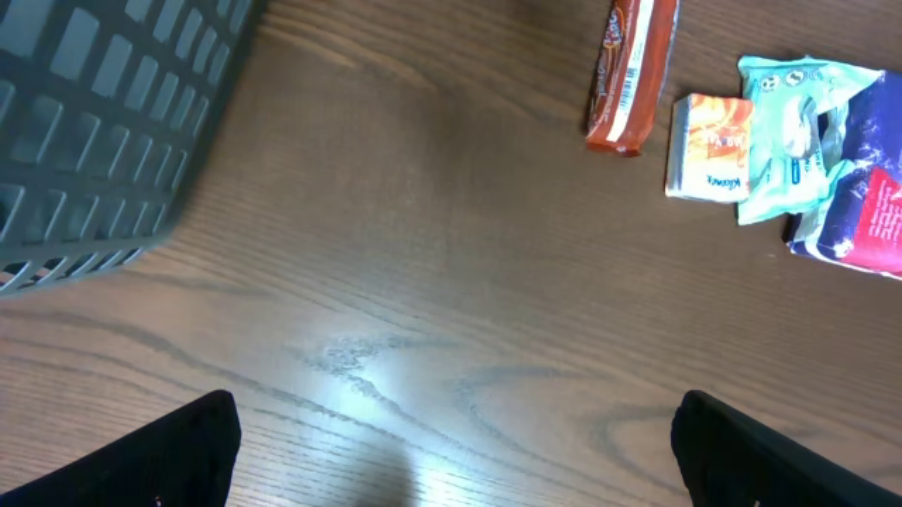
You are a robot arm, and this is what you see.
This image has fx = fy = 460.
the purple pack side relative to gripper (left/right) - right
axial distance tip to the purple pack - 8.3 inches
